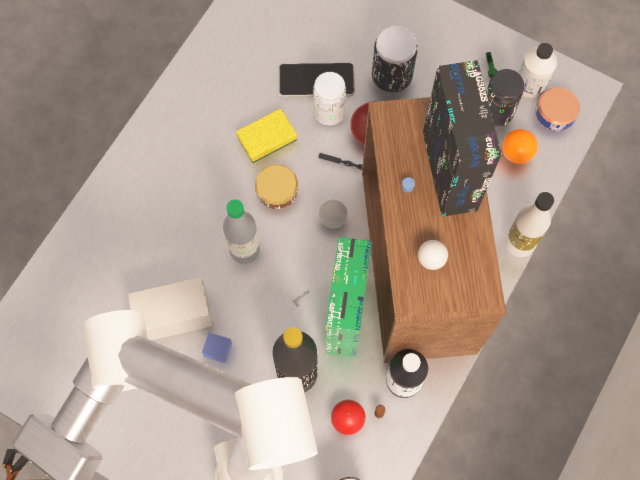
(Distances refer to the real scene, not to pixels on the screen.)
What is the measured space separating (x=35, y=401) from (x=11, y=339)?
0.430ft

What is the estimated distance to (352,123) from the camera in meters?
1.977

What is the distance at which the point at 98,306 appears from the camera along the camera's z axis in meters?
1.879

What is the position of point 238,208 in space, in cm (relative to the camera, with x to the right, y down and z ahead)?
(-14.1, -5.5, 169.7)

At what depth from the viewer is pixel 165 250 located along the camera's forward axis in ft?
6.286

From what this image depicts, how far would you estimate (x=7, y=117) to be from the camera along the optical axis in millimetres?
2917

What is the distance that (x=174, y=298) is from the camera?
1.797 m

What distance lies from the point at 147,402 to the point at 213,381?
0.545 m

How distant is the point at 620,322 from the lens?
2708 mm

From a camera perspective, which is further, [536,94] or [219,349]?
[536,94]

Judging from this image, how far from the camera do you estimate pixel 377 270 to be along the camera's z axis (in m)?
1.893

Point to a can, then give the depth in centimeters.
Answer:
(276, 186), 192.2 centimeters

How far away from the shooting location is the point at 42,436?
1423mm

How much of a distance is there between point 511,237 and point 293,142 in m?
0.479

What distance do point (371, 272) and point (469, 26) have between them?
23.17 inches

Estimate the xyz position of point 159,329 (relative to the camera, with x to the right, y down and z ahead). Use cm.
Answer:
(-29.5, 16.5, 179.9)

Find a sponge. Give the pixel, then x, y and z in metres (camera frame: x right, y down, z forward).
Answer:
(266, 135), at (-0.107, -0.210, 1.964)

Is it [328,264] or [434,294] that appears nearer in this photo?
[434,294]

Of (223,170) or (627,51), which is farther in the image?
(627,51)
